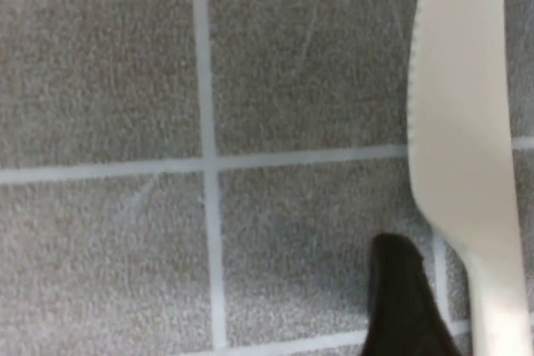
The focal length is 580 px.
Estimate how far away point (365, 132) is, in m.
0.12
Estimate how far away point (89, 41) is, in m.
0.11
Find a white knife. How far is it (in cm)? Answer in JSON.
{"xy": [466, 133], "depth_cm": 11.8}
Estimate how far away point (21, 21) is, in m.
0.11
